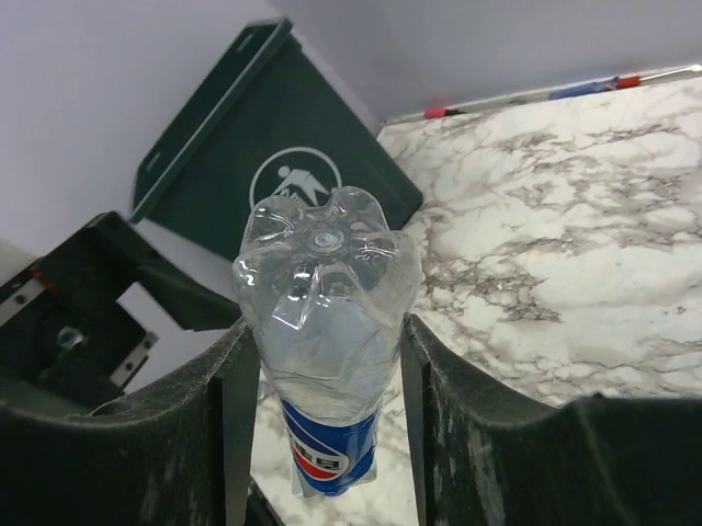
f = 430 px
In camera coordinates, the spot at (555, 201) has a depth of 0.534 meters.
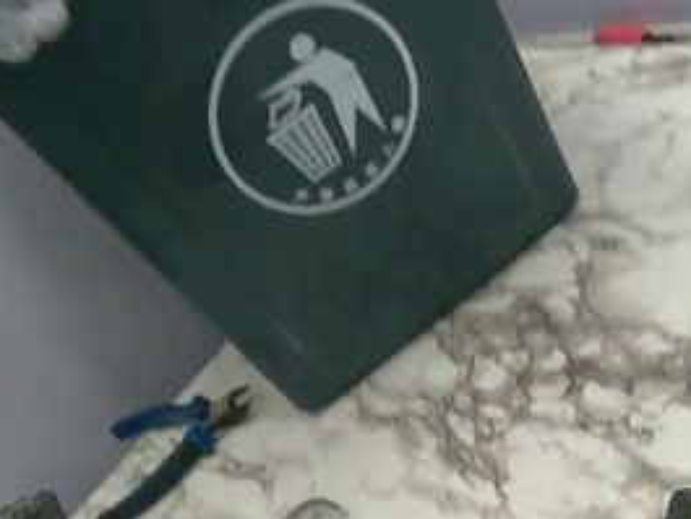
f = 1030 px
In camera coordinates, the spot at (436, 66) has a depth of 0.646 meters.
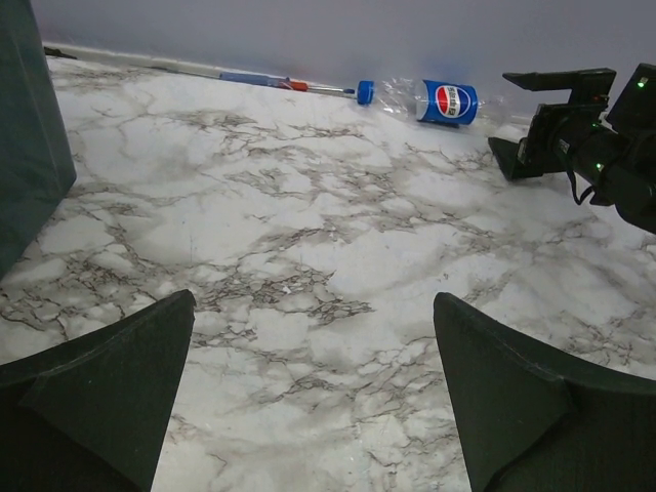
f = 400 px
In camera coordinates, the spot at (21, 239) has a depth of 0.331 meters.
